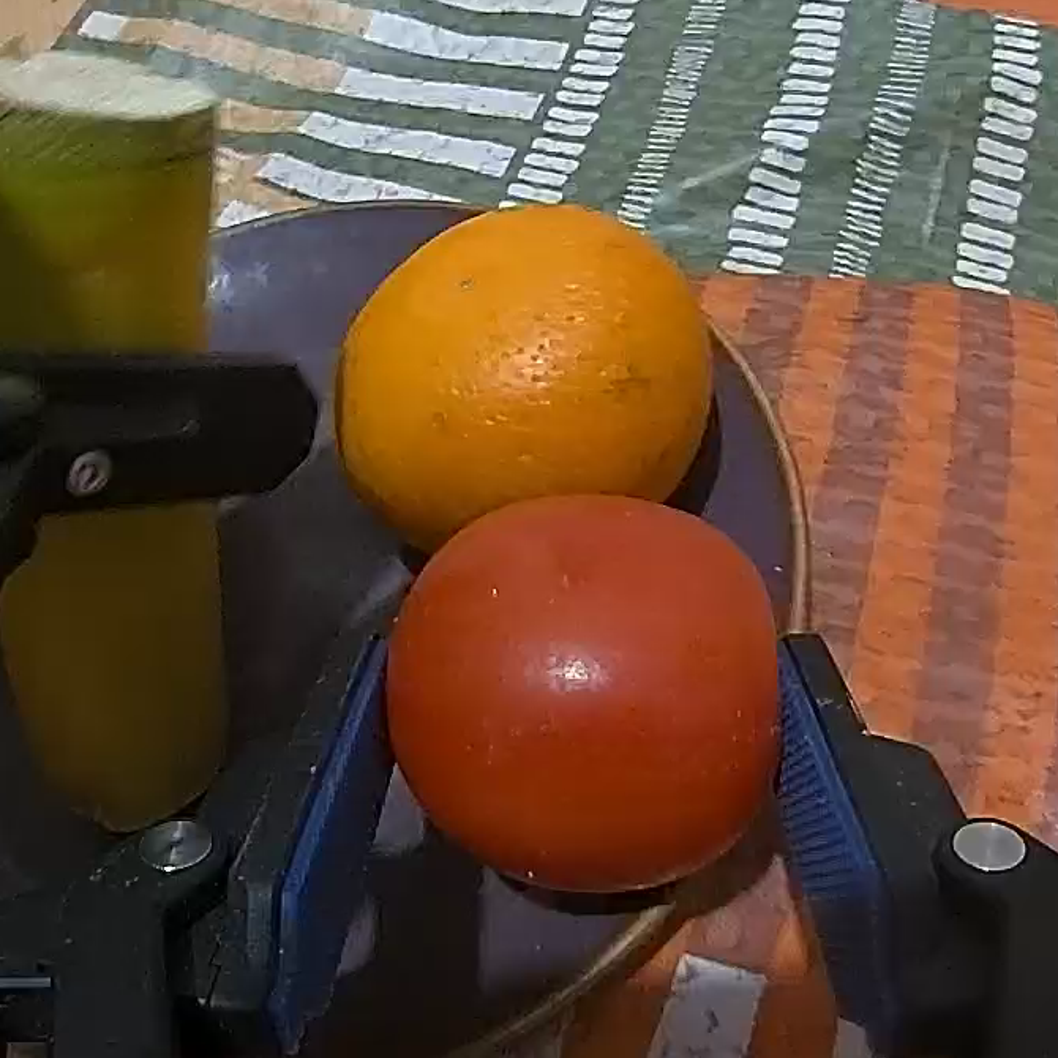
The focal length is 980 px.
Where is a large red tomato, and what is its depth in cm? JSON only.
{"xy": [586, 649], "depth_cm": 9.5}
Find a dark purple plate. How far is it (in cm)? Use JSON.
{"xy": [455, 964], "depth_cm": 11.8}
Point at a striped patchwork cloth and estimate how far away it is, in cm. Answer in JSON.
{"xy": [998, 108], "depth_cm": 26.3}
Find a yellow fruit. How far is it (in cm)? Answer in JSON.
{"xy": [534, 351], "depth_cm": 14.3}
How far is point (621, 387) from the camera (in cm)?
14.3
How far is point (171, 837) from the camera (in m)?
0.075
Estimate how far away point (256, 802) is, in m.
0.082
